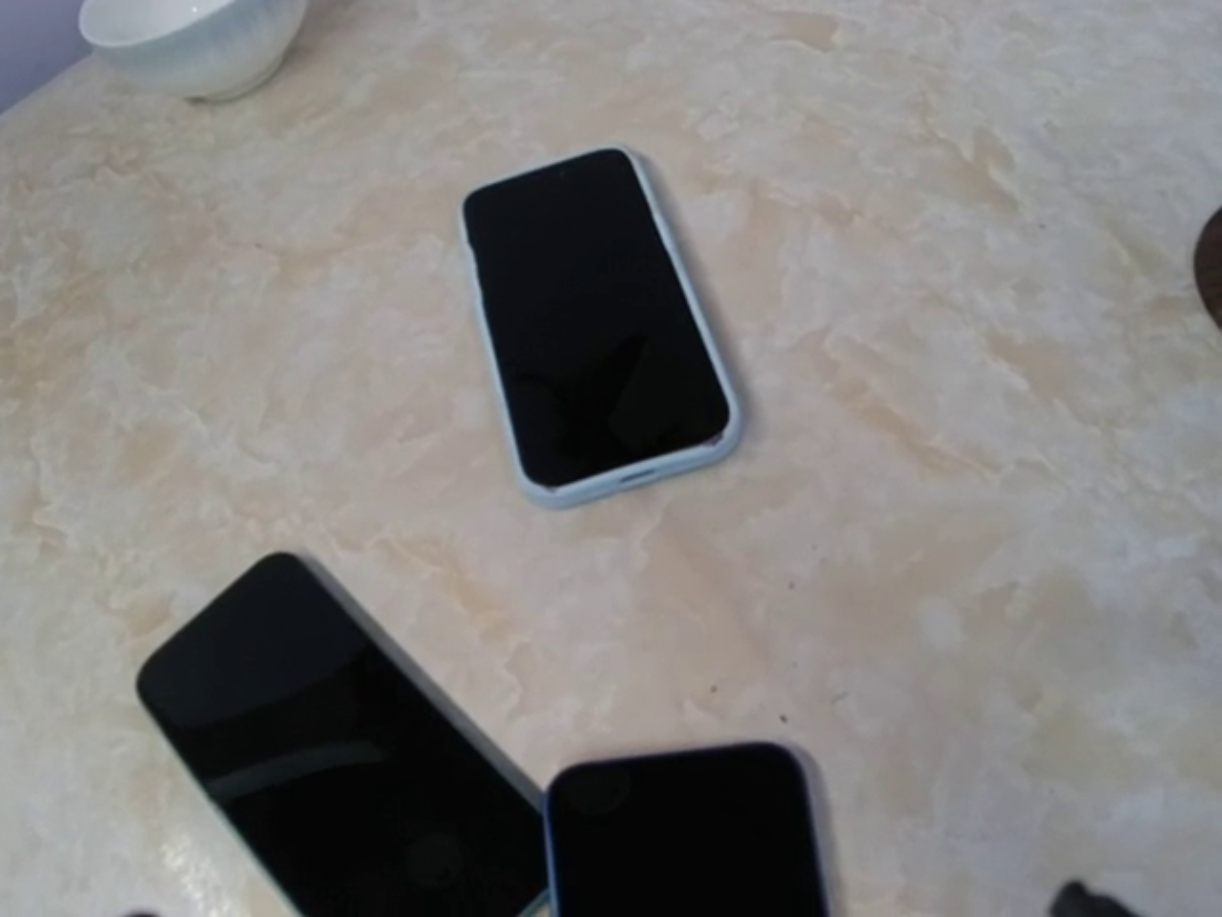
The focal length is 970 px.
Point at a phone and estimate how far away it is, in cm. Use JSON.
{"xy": [608, 371], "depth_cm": 32.6}
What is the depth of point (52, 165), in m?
0.475
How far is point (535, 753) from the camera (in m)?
0.274
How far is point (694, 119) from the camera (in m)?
0.401
